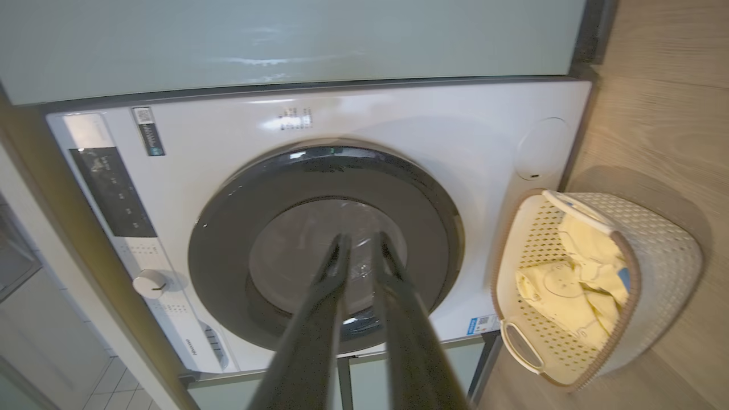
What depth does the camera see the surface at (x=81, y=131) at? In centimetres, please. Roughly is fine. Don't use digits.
thirty-four centimetres
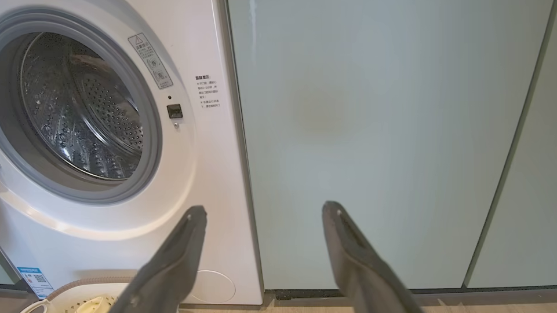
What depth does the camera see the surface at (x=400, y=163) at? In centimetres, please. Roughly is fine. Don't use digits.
forty-six centimetres
